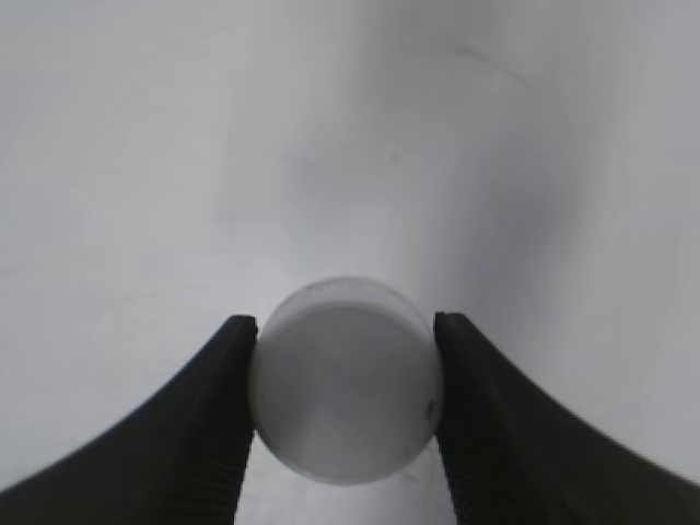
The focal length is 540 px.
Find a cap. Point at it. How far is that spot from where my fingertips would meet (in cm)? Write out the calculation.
Where the fingertips would meet: at (347, 355), depth ~ 12.1 cm
Cap: at (346, 381), depth ~ 10.1 cm
Ahead = object depth - fingertip depth = 10.1 - 12.1 = -2.0 cm
Right of the fingertips ~ 0.0 cm
Down from the fingertips ~ 0.1 cm
Total distance = sqrt(ahead**2 + right**2 + down**2) = sqrt((-2.0)**2 + 0.0**2 + 0.1**2) = 2.0 cm
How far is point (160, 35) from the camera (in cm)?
21.1
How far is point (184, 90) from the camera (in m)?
0.21
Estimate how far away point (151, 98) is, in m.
0.21
